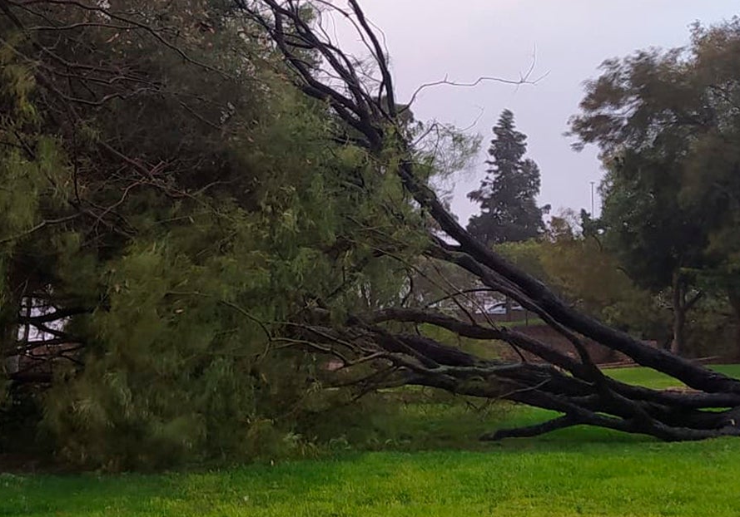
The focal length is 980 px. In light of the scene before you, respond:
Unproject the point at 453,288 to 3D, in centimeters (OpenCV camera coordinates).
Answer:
(92, 34, 1078)

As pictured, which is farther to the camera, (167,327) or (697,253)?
(697,253)

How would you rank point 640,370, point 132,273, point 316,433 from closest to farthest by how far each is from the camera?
point 132,273 < point 316,433 < point 640,370

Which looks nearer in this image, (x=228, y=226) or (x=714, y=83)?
(x=228, y=226)

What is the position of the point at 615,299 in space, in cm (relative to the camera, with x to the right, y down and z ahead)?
(834, 140, 3295)

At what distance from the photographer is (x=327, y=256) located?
9339 mm

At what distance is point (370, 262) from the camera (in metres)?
9.62

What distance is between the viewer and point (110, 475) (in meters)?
7.90

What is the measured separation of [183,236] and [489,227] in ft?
159

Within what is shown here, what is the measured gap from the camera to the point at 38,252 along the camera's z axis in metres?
8.39

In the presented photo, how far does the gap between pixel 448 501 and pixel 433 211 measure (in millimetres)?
4813

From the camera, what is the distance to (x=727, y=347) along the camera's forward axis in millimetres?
32265

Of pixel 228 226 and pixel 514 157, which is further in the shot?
pixel 514 157

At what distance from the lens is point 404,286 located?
33.6 ft

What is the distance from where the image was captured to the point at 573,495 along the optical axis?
6.67 metres

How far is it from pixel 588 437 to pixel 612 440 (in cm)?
43

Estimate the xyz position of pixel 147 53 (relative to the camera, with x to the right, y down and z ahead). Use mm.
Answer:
(-1913, -1769, 8498)

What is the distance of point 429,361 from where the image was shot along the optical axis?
10134 mm

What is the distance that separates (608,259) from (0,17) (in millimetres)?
26319

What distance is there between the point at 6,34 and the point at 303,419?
4237 millimetres

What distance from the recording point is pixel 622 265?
3002 cm

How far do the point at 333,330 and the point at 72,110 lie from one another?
314cm

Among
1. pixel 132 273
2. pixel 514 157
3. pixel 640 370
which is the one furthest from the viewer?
pixel 514 157
